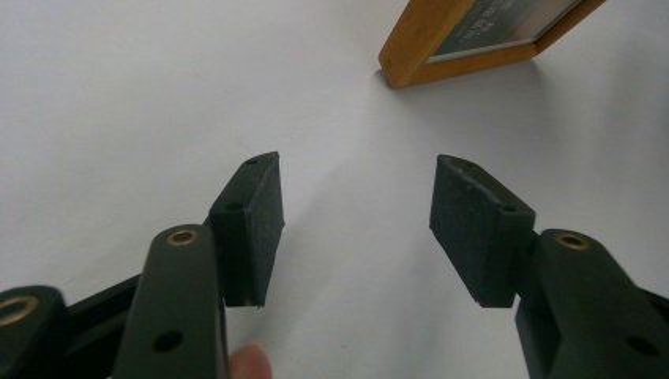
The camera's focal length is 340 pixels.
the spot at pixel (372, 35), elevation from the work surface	0.0 inches
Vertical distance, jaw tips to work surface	1.4 inches
